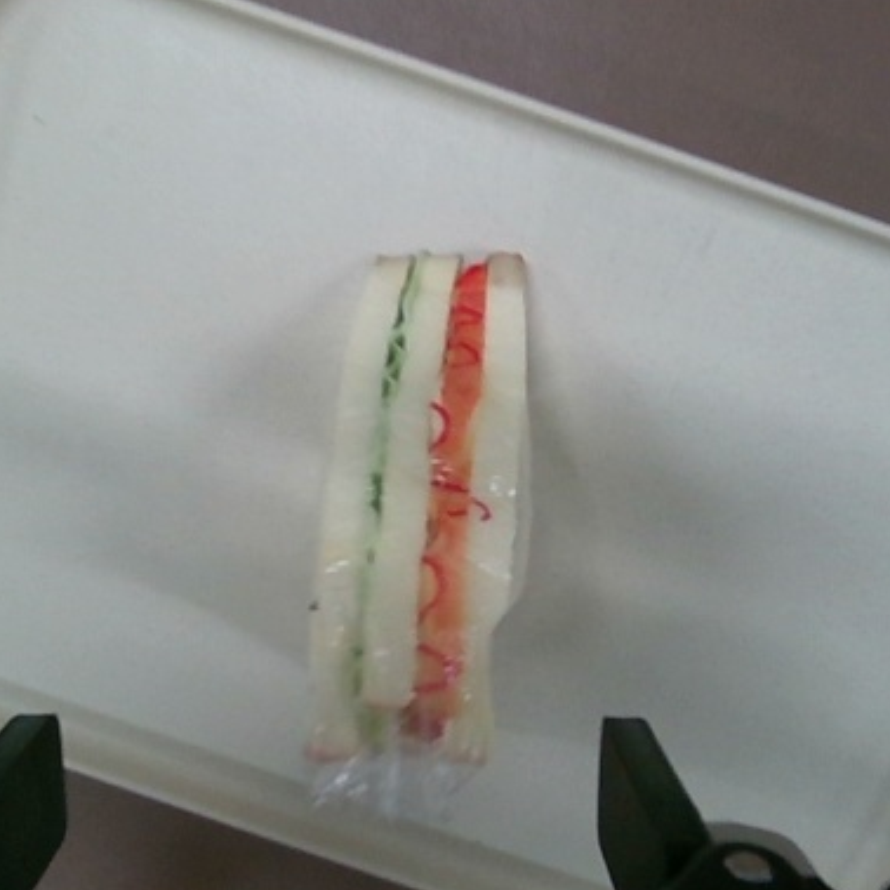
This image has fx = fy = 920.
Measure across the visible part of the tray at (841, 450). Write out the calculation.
Physical size ≈ 27.0 cm
Edge pixels: (334, 858), (592, 122)
Size in pixels = √((592 − 334)² + (858 − 122)²) = 780 px
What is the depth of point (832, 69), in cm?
25.9
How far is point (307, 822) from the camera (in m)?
0.34
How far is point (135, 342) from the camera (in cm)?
29.7
